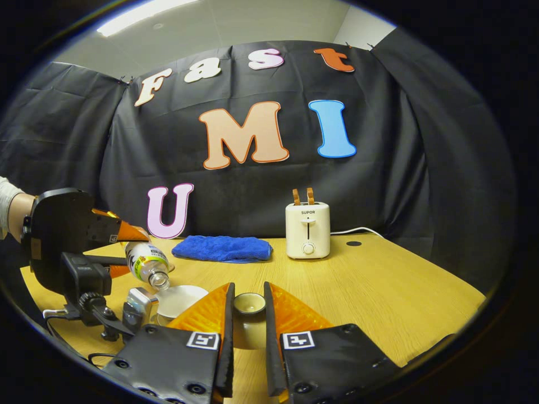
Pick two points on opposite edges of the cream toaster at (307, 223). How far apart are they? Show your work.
True size ≈ 12.7 cm
Opposite edges: (285, 224), (330, 223)
Apparent size = √((330 − 285)² + (224 − 223)²) = 45 px
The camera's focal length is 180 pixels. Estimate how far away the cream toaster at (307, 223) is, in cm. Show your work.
Depth = focal length × true size ÷ apparent size = 180 × 12.7 ÷ 45 = 50.8 cm
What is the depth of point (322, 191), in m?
0.701
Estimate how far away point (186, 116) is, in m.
0.861
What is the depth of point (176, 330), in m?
0.061
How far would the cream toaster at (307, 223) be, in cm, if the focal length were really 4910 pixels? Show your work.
Depth = focal length × true size ÷ apparent size = 4910 × 12.7 ÷ 45 = 1385.7 cm
